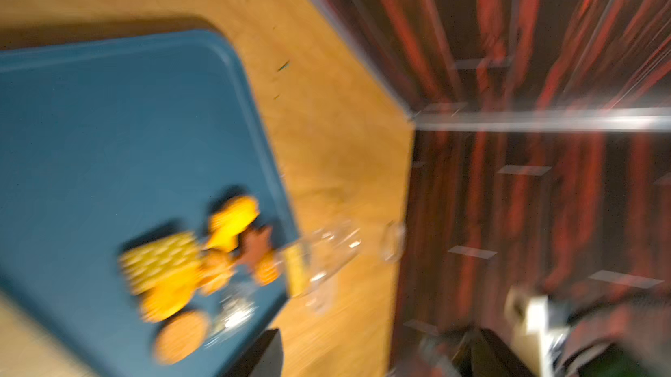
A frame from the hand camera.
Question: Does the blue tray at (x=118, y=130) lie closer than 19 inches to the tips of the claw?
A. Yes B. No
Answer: A. Yes

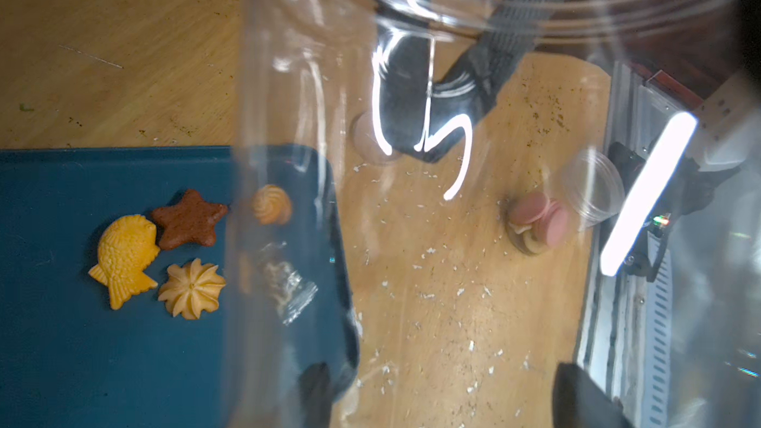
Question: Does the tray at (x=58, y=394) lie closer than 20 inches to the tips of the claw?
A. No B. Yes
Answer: B. Yes

